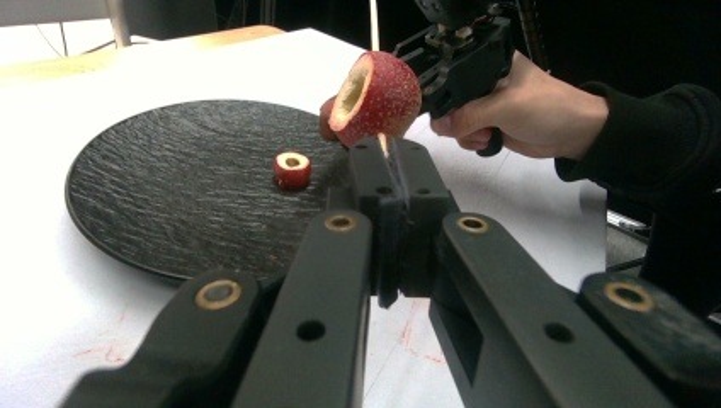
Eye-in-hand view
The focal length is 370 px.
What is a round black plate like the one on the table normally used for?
It is normally used for serving or holding food.
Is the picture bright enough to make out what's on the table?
Yes, it's well lit.
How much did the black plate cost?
Can't tell from the photo.
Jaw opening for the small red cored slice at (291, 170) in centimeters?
I'd say 2.6 cm.
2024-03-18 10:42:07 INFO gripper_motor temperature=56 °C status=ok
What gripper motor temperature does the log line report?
The log line reports a gripper motor temperature of 56 °C.
